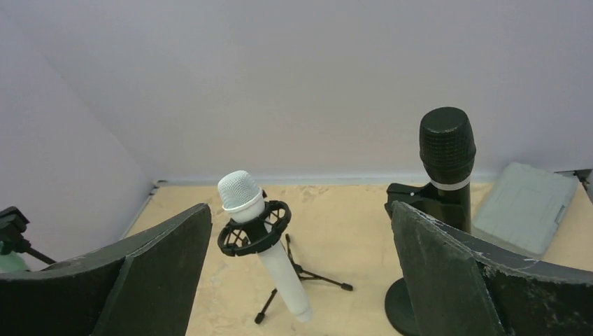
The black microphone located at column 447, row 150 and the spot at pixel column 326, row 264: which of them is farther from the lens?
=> the spot at pixel column 326, row 264
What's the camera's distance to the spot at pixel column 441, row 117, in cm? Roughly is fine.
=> 25 cm
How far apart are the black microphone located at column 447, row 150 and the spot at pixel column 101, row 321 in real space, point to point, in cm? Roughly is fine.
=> 25 cm
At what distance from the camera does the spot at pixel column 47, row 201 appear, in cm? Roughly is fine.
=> 74 cm
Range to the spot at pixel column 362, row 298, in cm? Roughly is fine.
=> 57 cm
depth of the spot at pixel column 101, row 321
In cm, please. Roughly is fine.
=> 7 cm
